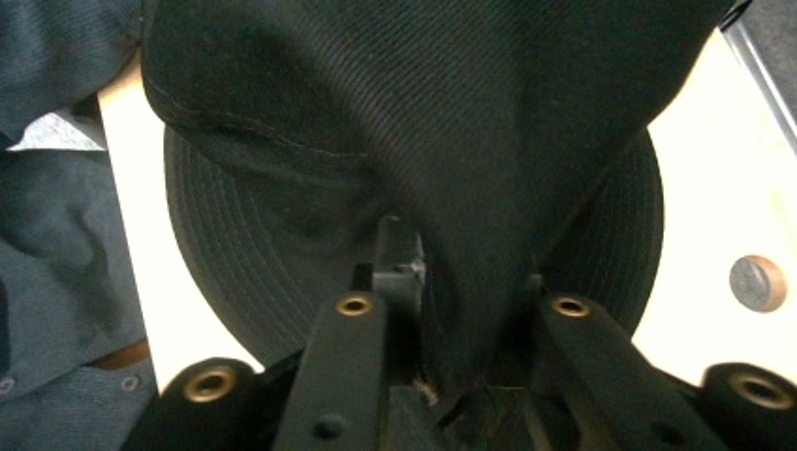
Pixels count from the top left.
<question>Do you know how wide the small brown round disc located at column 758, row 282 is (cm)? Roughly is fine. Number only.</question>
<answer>5</answer>
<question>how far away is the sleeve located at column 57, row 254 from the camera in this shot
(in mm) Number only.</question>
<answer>365</answer>
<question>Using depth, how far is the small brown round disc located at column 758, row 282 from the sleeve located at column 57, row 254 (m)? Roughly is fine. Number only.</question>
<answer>0.62</answer>
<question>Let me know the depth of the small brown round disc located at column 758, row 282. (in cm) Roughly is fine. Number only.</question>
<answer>35</answer>
